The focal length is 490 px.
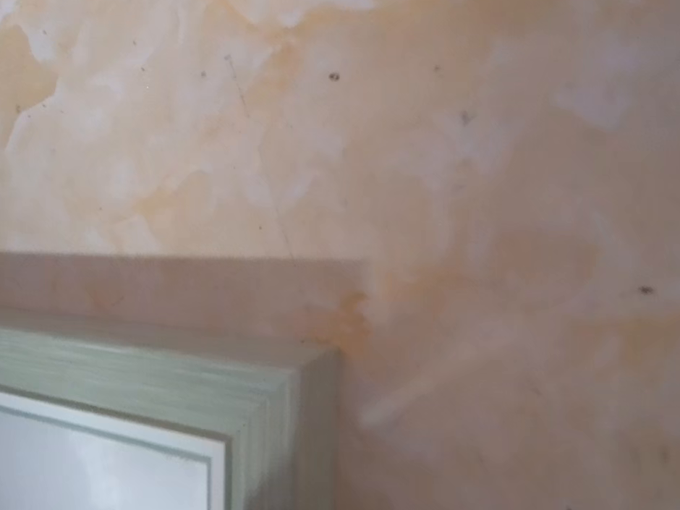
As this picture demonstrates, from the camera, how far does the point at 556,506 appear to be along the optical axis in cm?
9.4

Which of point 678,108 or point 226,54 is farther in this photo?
point 226,54

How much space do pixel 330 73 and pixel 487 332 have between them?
6.0 cm

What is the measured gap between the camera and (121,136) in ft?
0.417

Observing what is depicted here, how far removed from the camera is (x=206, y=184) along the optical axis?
11.8 cm

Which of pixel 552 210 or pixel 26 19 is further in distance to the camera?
pixel 26 19

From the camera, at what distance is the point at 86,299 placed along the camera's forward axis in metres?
0.129

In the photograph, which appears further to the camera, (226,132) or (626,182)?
(226,132)

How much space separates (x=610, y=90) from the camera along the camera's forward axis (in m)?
0.095

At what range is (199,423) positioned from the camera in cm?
9.8

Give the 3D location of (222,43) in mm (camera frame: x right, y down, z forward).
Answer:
(-29, -47, 118)

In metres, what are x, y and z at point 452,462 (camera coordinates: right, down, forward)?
(0.022, 0.039, 0.099)

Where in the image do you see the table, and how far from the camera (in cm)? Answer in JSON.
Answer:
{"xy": [478, 135], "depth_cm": 10.1}

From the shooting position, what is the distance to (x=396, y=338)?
0.104 metres

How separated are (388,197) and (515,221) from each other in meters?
0.024

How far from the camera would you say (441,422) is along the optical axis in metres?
0.100

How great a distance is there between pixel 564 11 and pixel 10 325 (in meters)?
0.142
